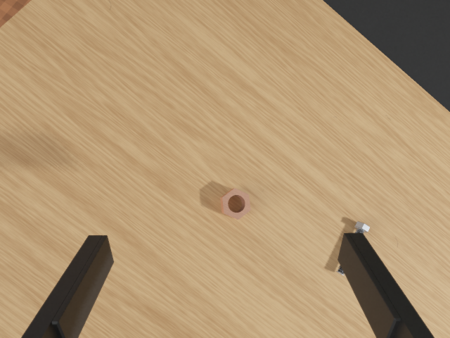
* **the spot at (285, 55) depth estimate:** 22.5 centimetres
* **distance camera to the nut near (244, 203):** 19.7 centimetres
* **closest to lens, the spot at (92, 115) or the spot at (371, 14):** the spot at (92, 115)
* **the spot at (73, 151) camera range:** 18.9 centimetres
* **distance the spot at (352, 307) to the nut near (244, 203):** 11.6 centimetres
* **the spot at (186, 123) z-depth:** 20.4 centimetres
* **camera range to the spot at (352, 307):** 21.0 centimetres
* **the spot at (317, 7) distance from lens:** 23.5 centimetres
